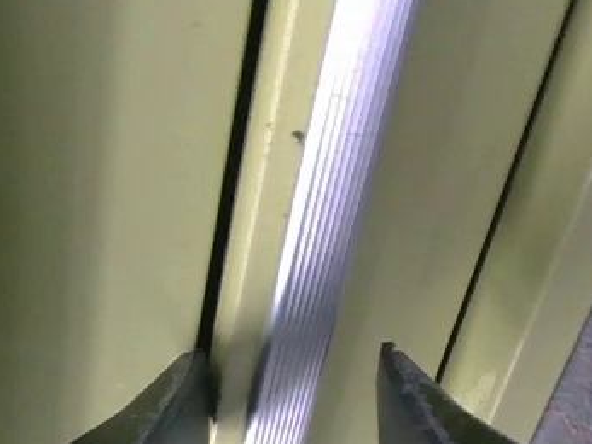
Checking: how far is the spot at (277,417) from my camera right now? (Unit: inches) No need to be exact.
The depth is 5 in.
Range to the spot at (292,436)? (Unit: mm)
Around 143 mm.
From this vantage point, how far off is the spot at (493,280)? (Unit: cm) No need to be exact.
The depth is 16 cm.
